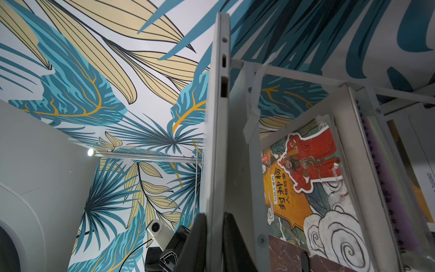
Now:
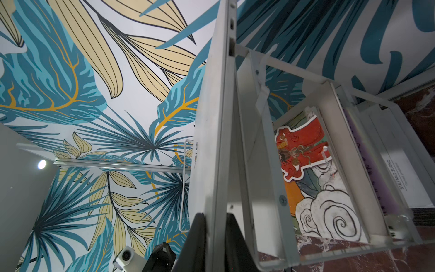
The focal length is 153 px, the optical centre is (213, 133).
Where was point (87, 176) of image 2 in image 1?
[121, 166]
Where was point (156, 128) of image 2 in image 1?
[173, 126]
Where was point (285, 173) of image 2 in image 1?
[294, 183]
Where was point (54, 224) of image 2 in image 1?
[99, 206]
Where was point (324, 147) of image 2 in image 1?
[335, 164]
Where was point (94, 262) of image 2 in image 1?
[131, 238]
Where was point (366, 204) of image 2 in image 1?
[379, 237]
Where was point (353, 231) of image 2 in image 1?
[361, 262]
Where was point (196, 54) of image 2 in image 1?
[198, 61]
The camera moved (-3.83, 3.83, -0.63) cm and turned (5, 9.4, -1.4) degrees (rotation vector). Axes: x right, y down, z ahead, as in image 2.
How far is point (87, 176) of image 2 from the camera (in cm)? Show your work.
Same point in image 1: (121, 166)
Lens distortion: small
Without the rotation = (121, 166) rotated by (-5, -9.4, 1.4) degrees = (79, 183)
Disparity in x = 79 - 87 = -8 px, too small to triangulate
Depth by eye ~ 84.9 cm
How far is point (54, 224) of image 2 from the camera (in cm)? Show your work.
Same point in image 1: (99, 206)
Lens distortion: small, but non-square pixels can throw off triangulation
Depth by eye ~ 73.2 cm
